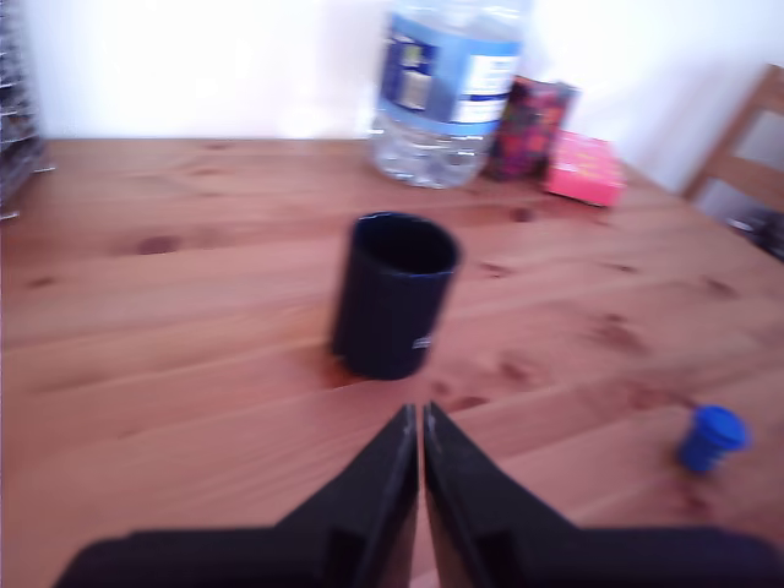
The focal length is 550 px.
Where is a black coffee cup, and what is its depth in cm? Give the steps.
Pixel: (404, 257)
Edge pixels: (380, 378), (411, 214)
Size in the image = sqrt((411 - 380)^2 + (378 - 214)^2) = 167 px
Physical size: about 12.4 cm
Depth = focal length * physical size / size in the image = 550 * 12.4 / 167 = 40.8 cm
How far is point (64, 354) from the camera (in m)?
0.37
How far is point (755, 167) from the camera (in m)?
0.97
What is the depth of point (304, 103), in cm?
70.3
